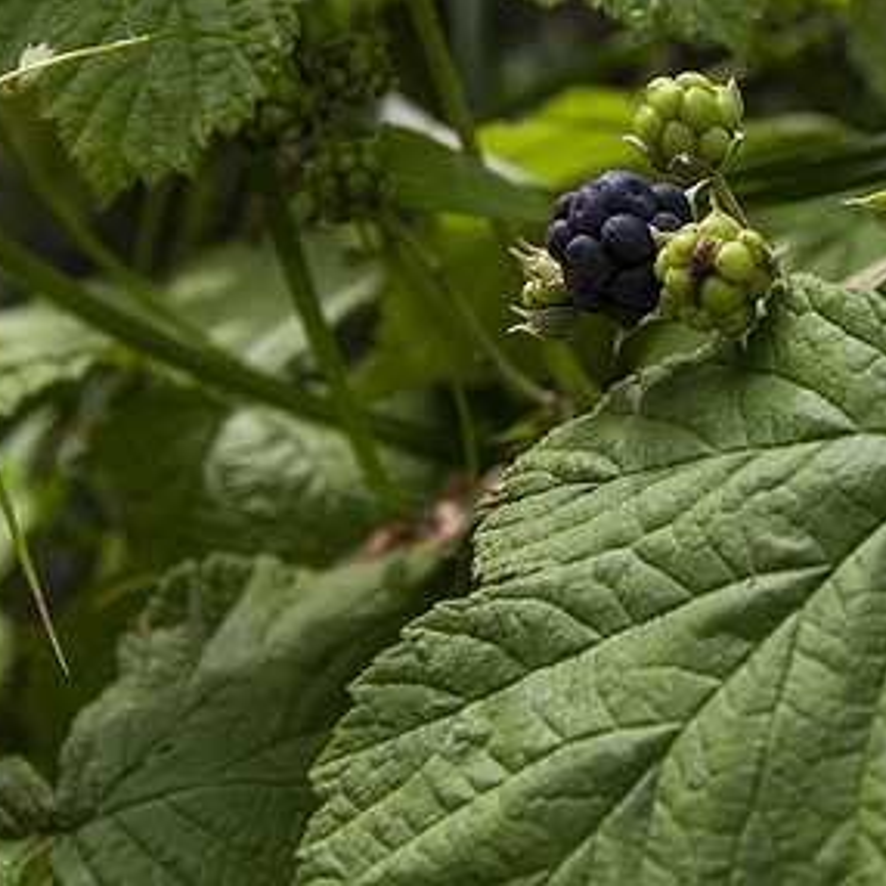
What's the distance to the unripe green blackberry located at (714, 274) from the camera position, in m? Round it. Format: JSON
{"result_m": 0.34}
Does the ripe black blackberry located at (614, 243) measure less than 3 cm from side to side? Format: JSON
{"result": true}
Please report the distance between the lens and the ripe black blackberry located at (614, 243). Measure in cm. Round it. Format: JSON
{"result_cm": 35}
